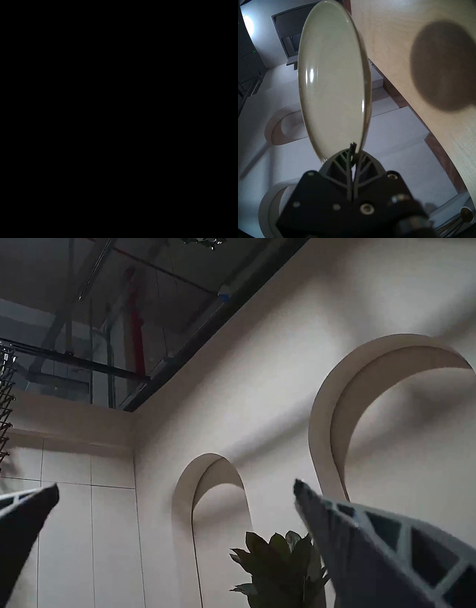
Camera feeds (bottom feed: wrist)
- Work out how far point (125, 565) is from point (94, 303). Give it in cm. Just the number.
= 329.0
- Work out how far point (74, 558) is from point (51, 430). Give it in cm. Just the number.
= 99.2
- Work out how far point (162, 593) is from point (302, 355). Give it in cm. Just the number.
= 187.8
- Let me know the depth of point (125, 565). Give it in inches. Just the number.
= 105.5
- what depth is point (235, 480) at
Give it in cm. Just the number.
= 249.9
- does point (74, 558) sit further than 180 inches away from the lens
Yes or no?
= no
